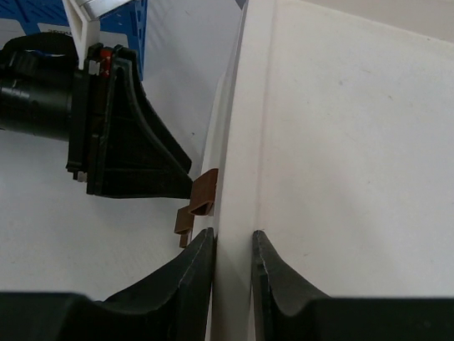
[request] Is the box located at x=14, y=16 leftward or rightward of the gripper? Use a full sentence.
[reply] The lateral correction needed for the box located at x=14, y=16 is to the left.
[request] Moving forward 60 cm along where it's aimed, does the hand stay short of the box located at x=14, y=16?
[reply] No
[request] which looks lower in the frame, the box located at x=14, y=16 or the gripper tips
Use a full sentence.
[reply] The gripper tips are lower in the frame.
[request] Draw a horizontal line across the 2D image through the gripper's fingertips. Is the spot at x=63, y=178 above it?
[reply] Yes.
